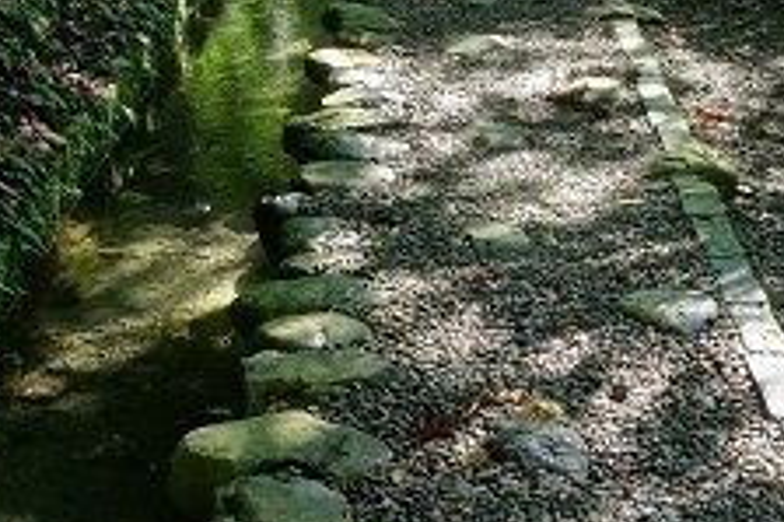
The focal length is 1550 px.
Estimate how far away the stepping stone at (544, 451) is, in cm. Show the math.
Edge pixels: (488, 433), (590, 461)
Actual span ~ 20.2 cm
Apparent span = sqrt((590 - 488)**2 + (461 - 433)**2) = 106 px
Depth = focal length * actual span / apparent span = 1550 * 20.2 / 106 = 295.4 cm
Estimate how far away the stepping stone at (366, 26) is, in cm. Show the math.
Edge pixels: (324, 22), (398, 26)
Actual span ~ 28.7 cm
Apparent span = sqrt((398 - 324)**2 + (26 - 22)**2) = 74 px
Depth = focal length * actual span / apparent span = 1550 * 28.7 / 74 = 601.1 cm
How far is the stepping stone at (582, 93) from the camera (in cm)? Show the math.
Edge pixels: (548, 97), (625, 97)
Actual span ~ 25.8 cm
Apparent span = 625 - 548 = 77 px
Depth = focal length * actual span / apparent span = 1550 * 25.8 / 77 = 519.4 cm
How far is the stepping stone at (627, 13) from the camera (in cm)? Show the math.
Edge pixels: (588, 8), (666, 19)
Actual span ~ 32.2 cm
Apparent span = sqrt((666 - 588)**2 + (19 - 8)**2) = 79 px
Depth = focal length * actual span / apparent span = 1550 * 32.2 / 79 = 631.8 cm
